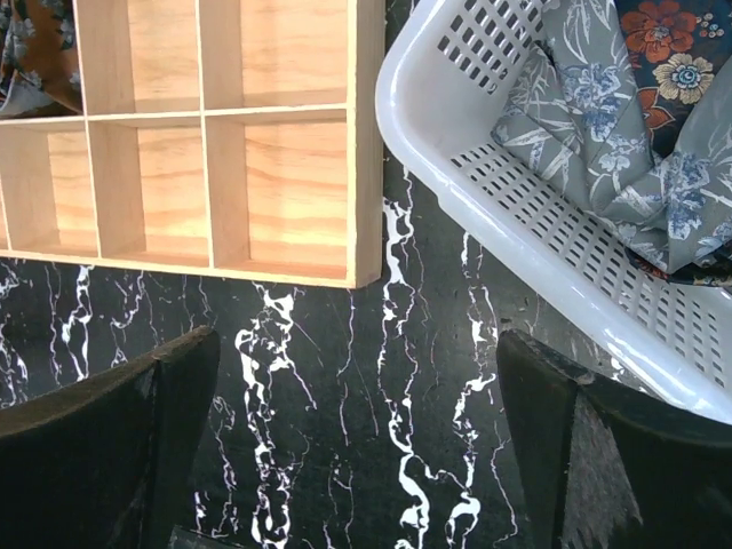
If the end effector travels 3 in straight along where it's pointed, does it stop short of the wooden tray at (211, 172)? Answer: yes
If you want to line up with the wooden tray at (211, 172), is it a left or a right move? Answer: left
left or right to line up w/ the fabric at (15, 33)? Answer: left
how far ahead of the gripper tips is the fabric at (15, 33) along its axis
Use inches. Answer: 10.9
